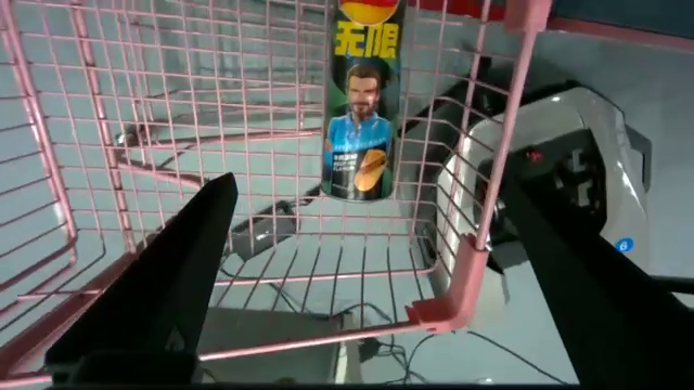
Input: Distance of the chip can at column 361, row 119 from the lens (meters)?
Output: 0.274 meters
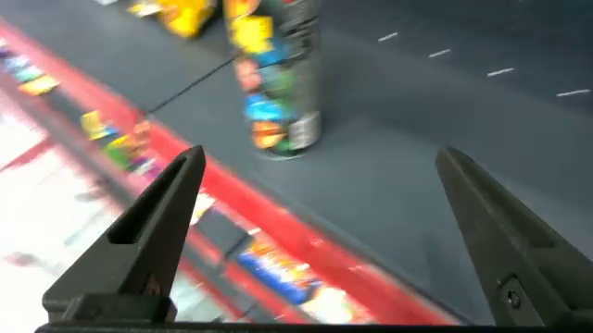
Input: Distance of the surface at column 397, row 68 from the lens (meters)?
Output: 0.397 meters
